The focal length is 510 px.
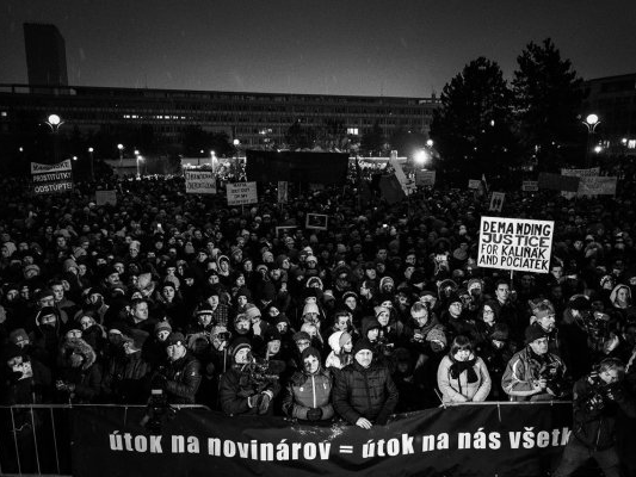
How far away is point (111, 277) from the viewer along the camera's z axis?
8.99m

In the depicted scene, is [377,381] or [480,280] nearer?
[377,381]

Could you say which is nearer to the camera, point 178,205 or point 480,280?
point 480,280

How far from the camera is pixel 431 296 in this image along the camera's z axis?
755cm

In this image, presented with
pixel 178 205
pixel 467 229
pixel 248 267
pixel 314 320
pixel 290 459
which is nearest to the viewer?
pixel 290 459

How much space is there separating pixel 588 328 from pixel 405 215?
42.1ft

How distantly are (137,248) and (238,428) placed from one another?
8.70 metres

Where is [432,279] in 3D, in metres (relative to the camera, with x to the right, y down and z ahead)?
(2.24, 0.80, 9.83)

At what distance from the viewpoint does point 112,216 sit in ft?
58.7

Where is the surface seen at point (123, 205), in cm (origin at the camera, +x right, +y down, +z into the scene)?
(-748, -126, 1955)

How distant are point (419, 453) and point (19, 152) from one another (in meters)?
63.9

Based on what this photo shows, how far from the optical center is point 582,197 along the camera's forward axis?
69.2 ft

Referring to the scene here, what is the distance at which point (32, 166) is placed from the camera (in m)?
15.1

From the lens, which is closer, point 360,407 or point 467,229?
point 360,407

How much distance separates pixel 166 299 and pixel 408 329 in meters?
4.24

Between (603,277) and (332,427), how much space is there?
604 centimetres

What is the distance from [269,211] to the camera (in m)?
18.3

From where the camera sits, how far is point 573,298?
6.97m

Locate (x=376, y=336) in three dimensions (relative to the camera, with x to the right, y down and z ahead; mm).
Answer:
(692, 1164, 5968)

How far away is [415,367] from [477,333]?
1.01 metres

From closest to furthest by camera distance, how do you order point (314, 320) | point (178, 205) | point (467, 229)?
1. point (314, 320)
2. point (467, 229)
3. point (178, 205)

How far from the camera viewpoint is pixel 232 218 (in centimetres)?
1716

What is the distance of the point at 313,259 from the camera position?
1078 centimetres
